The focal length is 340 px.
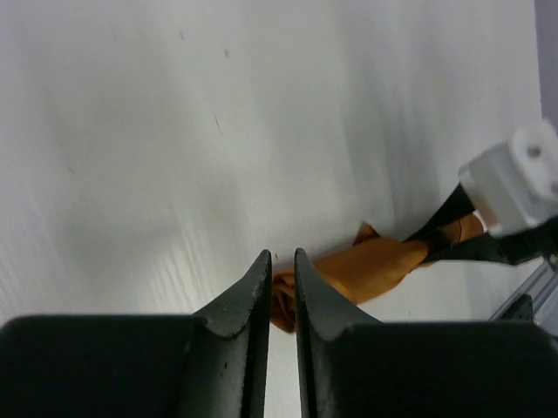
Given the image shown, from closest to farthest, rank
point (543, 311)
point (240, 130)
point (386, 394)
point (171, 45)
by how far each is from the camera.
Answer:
point (386, 394) → point (171, 45) → point (240, 130) → point (543, 311)

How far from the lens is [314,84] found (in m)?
0.26

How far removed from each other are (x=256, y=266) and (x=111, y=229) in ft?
0.32

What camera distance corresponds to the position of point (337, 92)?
271 mm

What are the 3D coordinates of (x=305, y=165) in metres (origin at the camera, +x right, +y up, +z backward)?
(0.016, 0.034, -0.254)

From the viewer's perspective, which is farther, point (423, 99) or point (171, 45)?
point (423, 99)

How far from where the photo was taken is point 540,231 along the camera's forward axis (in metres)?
0.20

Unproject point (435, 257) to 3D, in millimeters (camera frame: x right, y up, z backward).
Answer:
(126, -39, -283)

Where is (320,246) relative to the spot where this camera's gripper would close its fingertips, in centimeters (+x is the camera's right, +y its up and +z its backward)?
(3.0, -0.9, -11.7)

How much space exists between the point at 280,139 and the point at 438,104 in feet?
0.72

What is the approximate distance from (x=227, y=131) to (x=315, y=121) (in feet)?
0.25

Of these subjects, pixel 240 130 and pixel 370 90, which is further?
pixel 370 90

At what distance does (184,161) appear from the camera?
7.80 inches

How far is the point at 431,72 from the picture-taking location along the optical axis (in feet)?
1.16

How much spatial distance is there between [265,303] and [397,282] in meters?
0.18

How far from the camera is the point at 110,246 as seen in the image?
0.18 metres

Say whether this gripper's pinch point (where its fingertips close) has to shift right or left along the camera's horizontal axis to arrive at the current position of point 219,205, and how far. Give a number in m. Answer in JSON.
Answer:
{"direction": "left", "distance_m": 0.038}

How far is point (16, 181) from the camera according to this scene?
15.2 cm

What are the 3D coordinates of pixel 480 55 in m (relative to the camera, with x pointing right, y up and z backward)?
(0.245, 0.194, -0.421)

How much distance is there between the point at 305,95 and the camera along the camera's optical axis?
0.25m

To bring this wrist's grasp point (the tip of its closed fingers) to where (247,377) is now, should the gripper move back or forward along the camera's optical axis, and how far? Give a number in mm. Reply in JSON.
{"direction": "back", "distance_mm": 80}

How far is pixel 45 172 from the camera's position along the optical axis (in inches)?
6.22

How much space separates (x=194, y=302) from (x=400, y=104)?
0.26 meters

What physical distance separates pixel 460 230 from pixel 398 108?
0.415ft

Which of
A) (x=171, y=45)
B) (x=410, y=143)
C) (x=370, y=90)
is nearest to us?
(x=171, y=45)

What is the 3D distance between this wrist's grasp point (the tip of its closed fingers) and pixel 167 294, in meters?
0.09

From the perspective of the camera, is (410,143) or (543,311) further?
(543,311)
